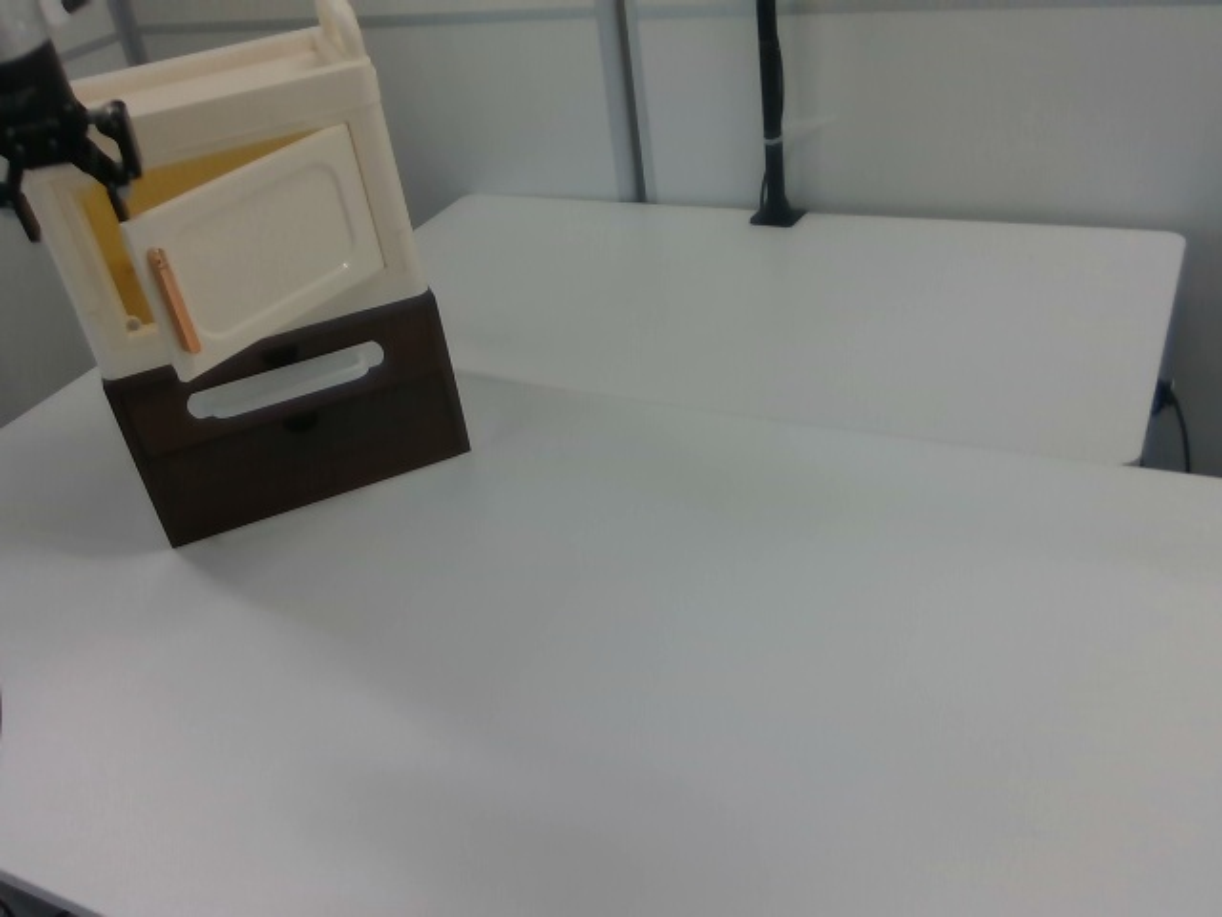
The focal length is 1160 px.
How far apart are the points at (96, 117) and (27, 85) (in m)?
0.066
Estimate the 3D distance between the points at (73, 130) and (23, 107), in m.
0.051
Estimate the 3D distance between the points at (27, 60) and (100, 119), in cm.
7.5
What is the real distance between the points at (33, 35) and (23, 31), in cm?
0.8
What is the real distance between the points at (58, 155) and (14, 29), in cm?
12.3
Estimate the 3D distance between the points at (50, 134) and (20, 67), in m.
0.067
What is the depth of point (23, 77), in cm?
87.3
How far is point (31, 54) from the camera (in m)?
0.882
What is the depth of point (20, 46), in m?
0.854
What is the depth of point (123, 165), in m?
0.967
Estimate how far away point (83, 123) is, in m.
0.934
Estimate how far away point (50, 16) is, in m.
0.870
